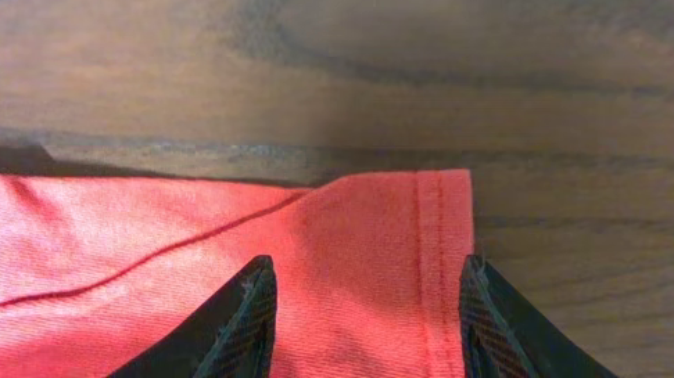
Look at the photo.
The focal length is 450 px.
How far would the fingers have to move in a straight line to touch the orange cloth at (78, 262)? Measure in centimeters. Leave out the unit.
8
